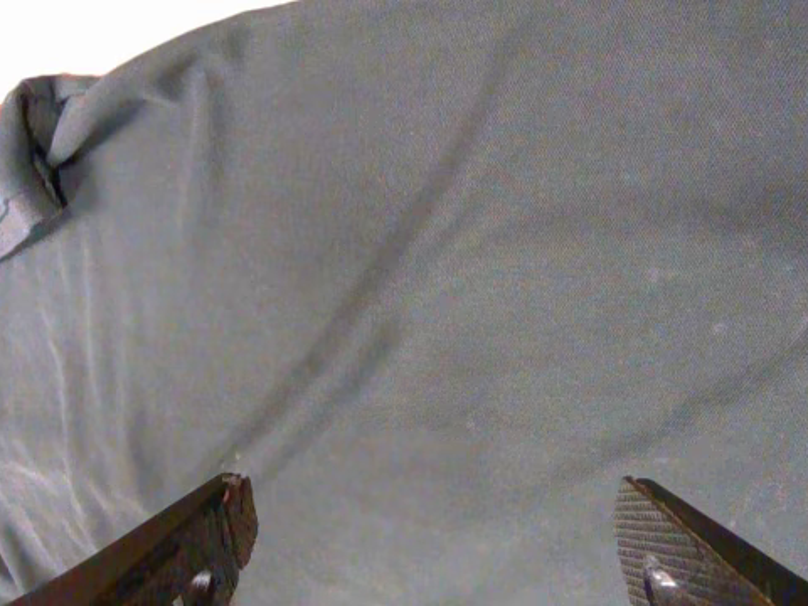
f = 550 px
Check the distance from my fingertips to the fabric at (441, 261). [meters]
0.124 m.

